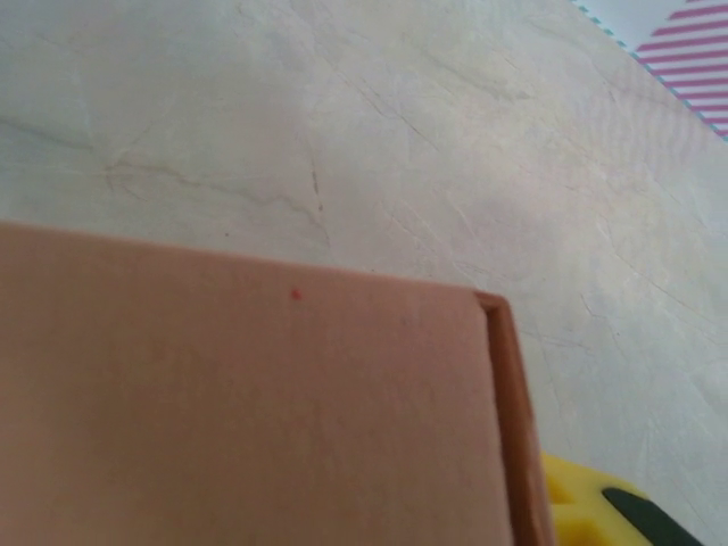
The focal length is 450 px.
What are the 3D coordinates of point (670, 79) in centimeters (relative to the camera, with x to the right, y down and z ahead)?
(22.0, -13.8, 31.2)

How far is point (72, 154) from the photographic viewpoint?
141 millimetres

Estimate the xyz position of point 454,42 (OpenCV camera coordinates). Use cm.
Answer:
(5.1, -12.3, 23.5)

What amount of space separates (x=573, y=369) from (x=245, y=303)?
151 mm

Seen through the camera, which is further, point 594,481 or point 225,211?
point 225,211

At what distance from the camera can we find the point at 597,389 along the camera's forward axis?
16.9 cm

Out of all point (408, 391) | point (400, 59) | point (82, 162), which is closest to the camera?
point (408, 391)

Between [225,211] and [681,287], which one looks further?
[681,287]

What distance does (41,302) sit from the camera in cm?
5.4

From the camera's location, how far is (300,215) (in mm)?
159

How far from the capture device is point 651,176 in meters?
0.242

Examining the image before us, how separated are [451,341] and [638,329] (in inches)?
6.55

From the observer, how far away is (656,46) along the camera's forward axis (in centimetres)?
30.7

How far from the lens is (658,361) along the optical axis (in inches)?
7.32

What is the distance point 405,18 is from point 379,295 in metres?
0.215

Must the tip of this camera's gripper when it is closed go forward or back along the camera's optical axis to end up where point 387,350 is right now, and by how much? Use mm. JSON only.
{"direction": "back", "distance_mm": 32}

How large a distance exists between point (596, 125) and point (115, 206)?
0.792 feet

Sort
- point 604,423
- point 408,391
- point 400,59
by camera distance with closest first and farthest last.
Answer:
point 408,391
point 604,423
point 400,59

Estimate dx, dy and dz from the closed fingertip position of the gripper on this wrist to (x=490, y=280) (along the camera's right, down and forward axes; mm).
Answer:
(50, -33, 82)

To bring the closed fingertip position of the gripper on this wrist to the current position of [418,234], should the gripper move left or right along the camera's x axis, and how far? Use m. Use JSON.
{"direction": "right", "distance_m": 0.021}

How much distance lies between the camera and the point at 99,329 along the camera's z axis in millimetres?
54

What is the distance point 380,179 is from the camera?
178mm

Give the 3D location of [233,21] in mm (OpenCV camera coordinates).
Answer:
(-53, -108, 189)

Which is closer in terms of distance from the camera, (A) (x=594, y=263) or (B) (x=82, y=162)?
(B) (x=82, y=162)

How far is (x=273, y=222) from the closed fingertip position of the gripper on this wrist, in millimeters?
87

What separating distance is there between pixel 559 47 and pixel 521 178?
12.1 centimetres

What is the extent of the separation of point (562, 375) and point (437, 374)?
0.416 feet
